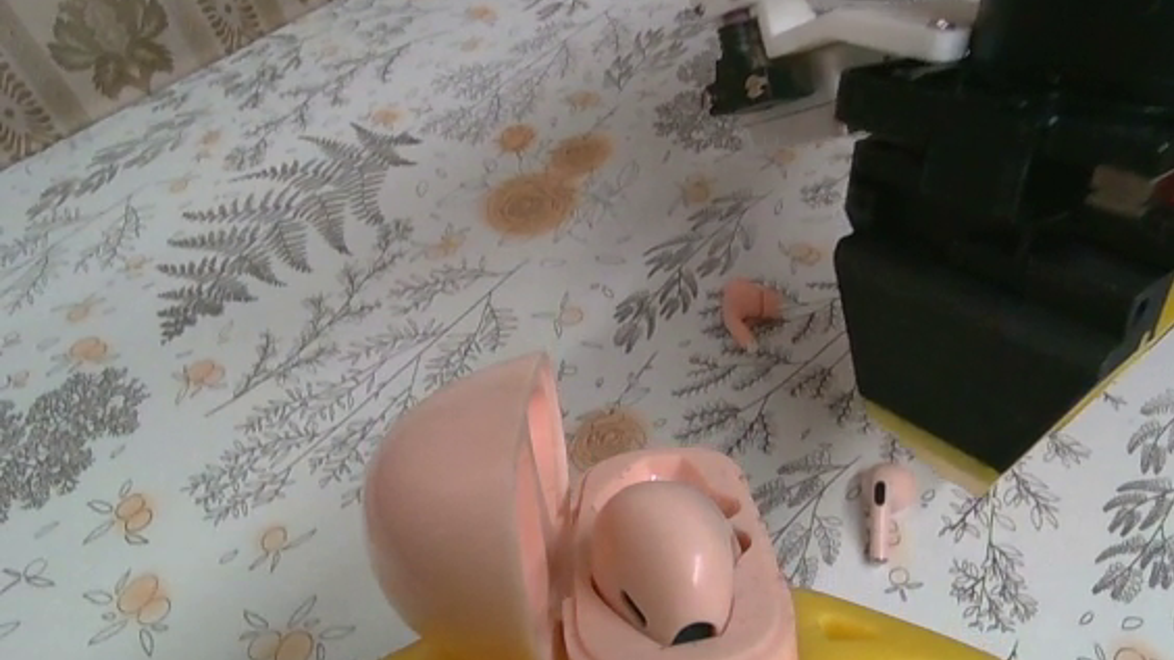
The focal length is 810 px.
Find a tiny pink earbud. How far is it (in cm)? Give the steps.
Location: (662, 540)
Edges: (664, 481), (664, 644)
Span in the image = 644 - 481 = 163 px
Real span: about 1.4 cm
Depth = focal length * real span / span in the image = 810 * 1.4 / 163 = 7.0 cm
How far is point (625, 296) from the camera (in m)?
0.332
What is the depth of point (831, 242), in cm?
34.4
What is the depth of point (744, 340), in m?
0.306
